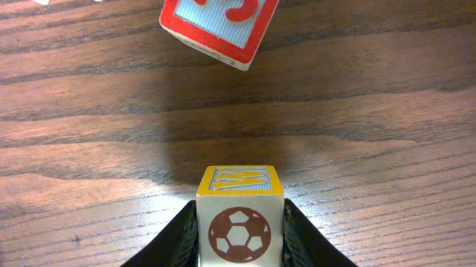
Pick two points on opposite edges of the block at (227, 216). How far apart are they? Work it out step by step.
Real span: about 2.8 cm
Edge pixels: (197, 216), (282, 216)
Span in pixels = 282 - 197 = 85 px
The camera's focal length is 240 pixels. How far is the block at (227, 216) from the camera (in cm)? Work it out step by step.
Depth = focal length * real span / span in pixels = 240 * 2.8 / 85 = 7.9 cm
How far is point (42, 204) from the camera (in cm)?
11.5
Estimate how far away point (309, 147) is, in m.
0.107
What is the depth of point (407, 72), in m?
0.101
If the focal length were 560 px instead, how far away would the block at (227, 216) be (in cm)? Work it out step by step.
Depth = focal length * real span / span in pixels = 560 * 2.8 / 85 = 18.4 cm
